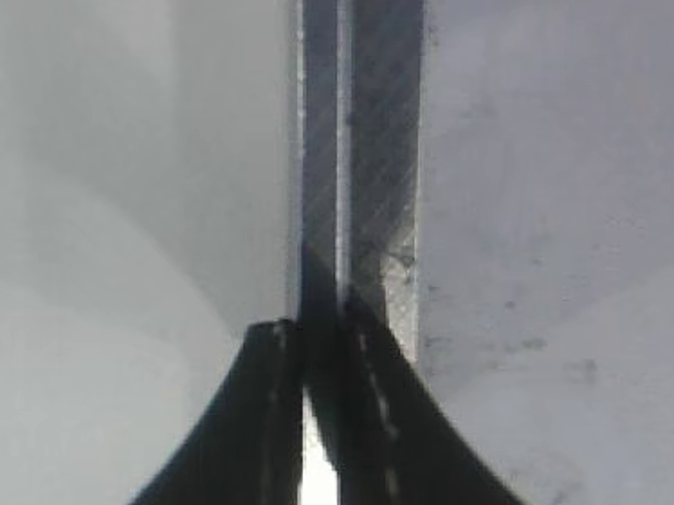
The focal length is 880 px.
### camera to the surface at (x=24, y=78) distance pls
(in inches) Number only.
4.6

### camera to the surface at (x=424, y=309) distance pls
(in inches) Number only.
5.0

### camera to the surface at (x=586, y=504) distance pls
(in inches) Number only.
5.6

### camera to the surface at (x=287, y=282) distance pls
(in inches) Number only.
5.0

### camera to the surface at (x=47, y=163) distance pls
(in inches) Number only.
4.7

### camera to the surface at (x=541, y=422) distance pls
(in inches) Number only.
5.4

